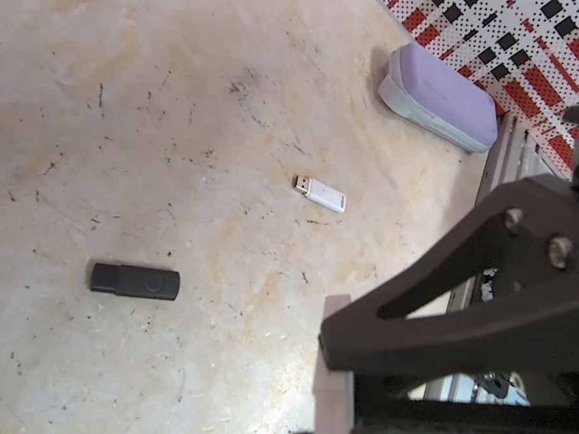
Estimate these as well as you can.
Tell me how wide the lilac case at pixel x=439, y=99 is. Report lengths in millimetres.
83 mm.
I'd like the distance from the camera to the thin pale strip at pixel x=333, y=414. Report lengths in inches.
3.8 in.
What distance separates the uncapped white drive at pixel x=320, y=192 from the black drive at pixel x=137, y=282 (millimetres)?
178 mm.
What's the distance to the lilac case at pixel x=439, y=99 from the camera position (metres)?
0.501 m.
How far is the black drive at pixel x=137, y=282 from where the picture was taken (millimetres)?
285 mm.
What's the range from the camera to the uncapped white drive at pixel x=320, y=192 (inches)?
15.9 in.
